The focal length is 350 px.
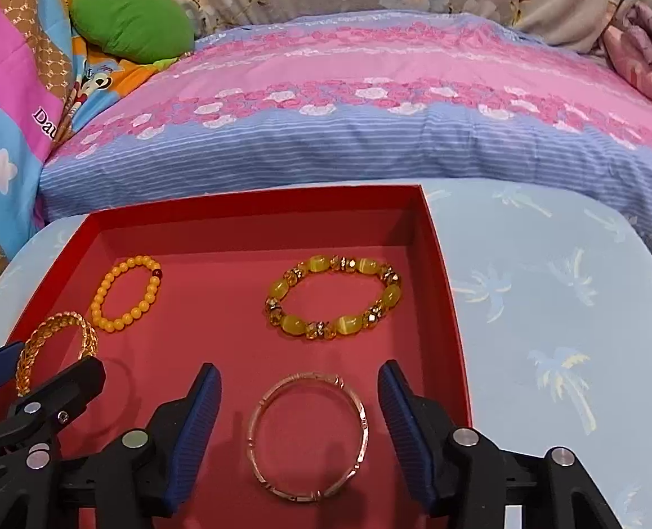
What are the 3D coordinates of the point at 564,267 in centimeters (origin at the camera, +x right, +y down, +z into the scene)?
(16.8, -0.1, 20.4)

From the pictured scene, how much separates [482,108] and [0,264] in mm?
578

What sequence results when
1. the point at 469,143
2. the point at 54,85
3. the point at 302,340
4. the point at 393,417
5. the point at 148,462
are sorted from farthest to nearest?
the point at 54,85 > the point at 469,143 > the point at 302,340 > the point at 393,417 > the point at 148,462

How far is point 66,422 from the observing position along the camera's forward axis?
0.091 meters

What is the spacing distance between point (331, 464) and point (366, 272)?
0.377ft

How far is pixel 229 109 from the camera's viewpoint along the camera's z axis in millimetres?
367

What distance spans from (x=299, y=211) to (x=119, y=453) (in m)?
0.175

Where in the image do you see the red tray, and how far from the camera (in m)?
(443, 300), 0.144 m

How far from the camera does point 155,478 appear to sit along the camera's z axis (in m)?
0.059

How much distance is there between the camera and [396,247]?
0.746 ft

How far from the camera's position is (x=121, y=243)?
239mm

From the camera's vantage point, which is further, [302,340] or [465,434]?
[302,340]

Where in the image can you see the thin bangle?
(307, 438)

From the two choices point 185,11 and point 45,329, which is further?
point 185,11

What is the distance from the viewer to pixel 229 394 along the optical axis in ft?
0.544

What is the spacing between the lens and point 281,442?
14.6 cm

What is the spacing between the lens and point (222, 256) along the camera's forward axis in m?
0.237

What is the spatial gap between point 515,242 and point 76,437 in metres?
0.313

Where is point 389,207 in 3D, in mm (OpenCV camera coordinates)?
(39, -35, 210)
